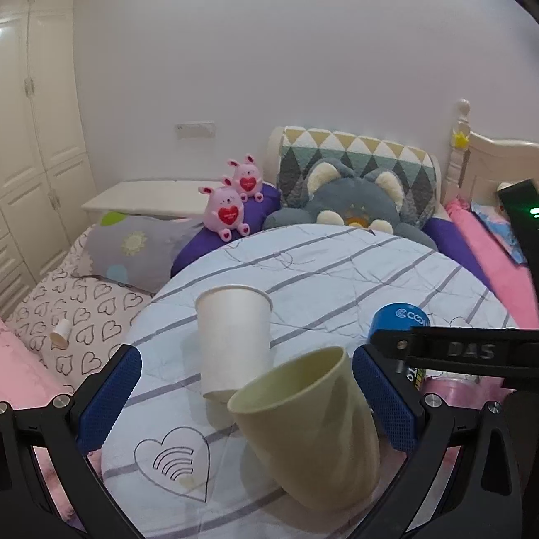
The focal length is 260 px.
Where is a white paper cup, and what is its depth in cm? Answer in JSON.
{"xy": [232, 342], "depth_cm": 19.2}
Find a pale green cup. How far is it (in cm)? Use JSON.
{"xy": [313, 427], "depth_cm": 10.5}
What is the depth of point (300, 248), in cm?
37.9
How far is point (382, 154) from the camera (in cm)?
83.8
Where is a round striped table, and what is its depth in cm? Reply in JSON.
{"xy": [334, 265], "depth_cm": 34.7}
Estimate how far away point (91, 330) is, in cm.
79.6
